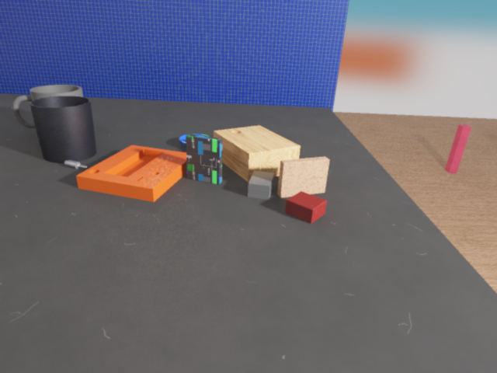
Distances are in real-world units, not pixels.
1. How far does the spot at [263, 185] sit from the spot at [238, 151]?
89 mm
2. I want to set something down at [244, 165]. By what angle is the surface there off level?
90 deg
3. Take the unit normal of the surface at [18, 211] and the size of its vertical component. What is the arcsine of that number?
90 deg
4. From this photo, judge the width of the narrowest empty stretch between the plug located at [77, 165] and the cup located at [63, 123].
10 mm
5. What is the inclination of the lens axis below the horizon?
26 deg
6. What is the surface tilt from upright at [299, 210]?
0 deg
